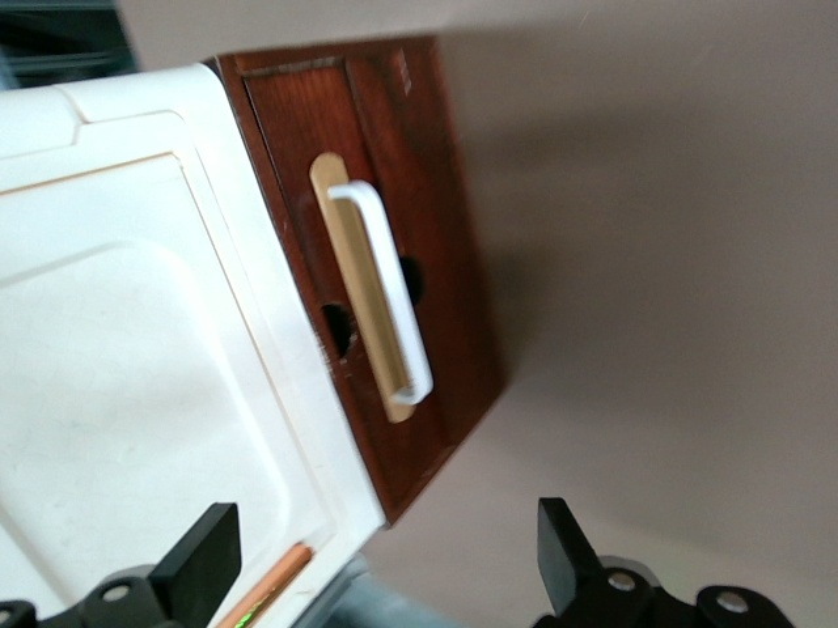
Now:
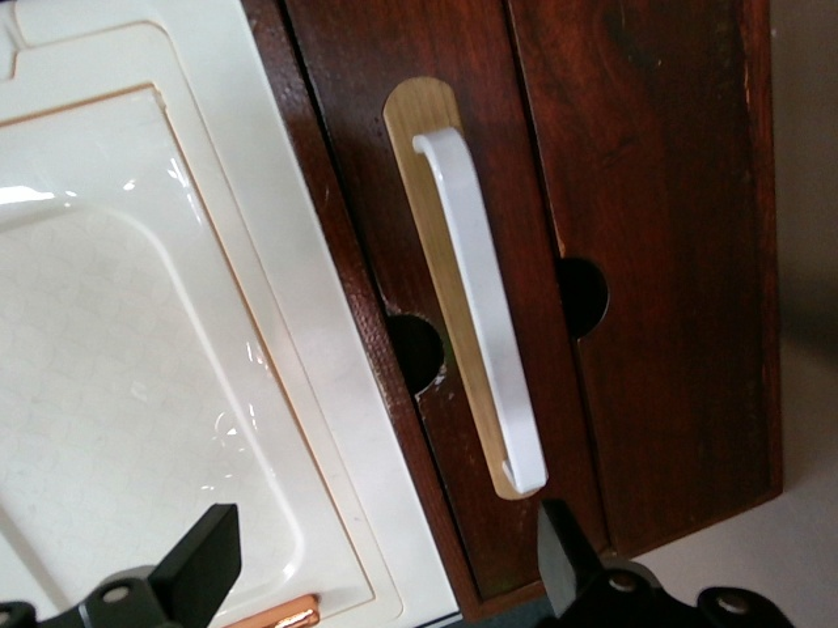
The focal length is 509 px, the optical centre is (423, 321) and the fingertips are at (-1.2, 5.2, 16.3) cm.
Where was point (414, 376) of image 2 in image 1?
[338, 346]
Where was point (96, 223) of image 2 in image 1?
[129, 256]
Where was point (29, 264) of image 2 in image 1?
[75, 296]
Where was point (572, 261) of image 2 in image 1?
[406, 258]
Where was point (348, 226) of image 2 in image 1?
[297, 247]
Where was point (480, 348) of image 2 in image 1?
[391, 308]
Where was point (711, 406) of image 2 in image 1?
[473, 339]
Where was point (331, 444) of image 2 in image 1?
[299, 408]
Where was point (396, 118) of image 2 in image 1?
[318, 177]
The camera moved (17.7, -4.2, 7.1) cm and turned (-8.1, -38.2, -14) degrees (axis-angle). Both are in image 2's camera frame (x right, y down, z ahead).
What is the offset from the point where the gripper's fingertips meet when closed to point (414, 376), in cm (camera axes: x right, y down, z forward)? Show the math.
In image 1: (338, 346)
Lens distortion: small
With the camera's turn undone = (338, 346) rotated by (8.1, 38.2, 14) degrees = (705, 293)
Shift in x = 705 - 414 = 291 px
Pixels from centre = 705 - 423 = 282 px
Depth = (focal length × move right - pixels from centre × move ahead) / shift = (509 × 17.7 - 282 × 7.1) / 291 = (9009.3 - 2002.2) / 291 = 7007.1 / 291 = 24.1 cm
Right of the camera = (x - centre x) × depth / focal length = (414 - 423) × 24.1 / 509 = -0.4 cm
Down from the camera = (y - centre y) × depth / focal length = (376 - 321) × 24.1 / 509 = 2.6 cm
Offset = (right, down, depth) - fingertips = (-0.4, 2.6, 24.1) - (-1.2, 5.2, 16.3) = (0.8, -2.6, 7.8) cm
Is that point where the fingertips would close? no
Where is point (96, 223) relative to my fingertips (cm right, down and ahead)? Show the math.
In image 1: (129, 256)
Lens distortion: small
With the camera's turn undone = (129, 256) rotated by (8.1, 38.2, 14) degrees = (521, 168)
Shift in x = 521 - 96 = 425 px
Pixels from centre = 521 - 423 = 98 px
Depth = (focal length × move right - pixels from centre × move ahead) / shift = (509 × 17.7 - 98 × 7.1) / 425 = (9009.3 - 695.8) / 425 = 8313.5 / 425 = 19.6 cm
Right of the camera = (x - centre x) × depth / focal length = (96 - 423) × 19.6 / 509 = -12.6 cm
Down from the camera = (y - centre y) × depth / focal length = (223 - 321) × 19.6 / 509 = -3.8 cm
Offset = (right, down, depth) - fingertips = (-12.6, -3.8, 19.6) - (-1.2, 5.2, 16.3) = (-11.4, -9.0, 3.3) cm
Is that point where the fingertips would close? no
